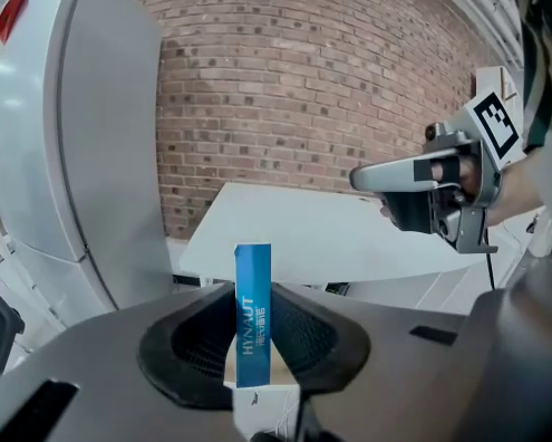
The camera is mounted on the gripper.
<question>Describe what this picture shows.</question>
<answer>A dark gripper holds a slim blue box with white lettering in front of a white table and a brick wall, with a tall pale cabinet or fridge on the left and a person's hand holding a device on the right.</answer>
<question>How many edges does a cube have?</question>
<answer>A cube has 12 edges.</answer>
<question>I want to know how far the spot at (151, 77) is from the camera. I need it in centimetres.</question>
<answer>43.3</answer>
<question>Which is further off, the small blue-and-white box at (255, 309) or the spot at (137, 101)?</question>
<answer>spot at (137, 101)</answer>
<question>How far are the spot at (336, 188) and the small blue-and-white box at (255, 309) from each other in centimetres?</question>
<answer>93.7</answer>
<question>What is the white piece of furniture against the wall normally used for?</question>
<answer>It is a table, normally used for putting things on or working at.</answer>
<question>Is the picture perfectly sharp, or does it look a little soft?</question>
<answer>It looks a little soft, with fine details slightly blurred.</answer>
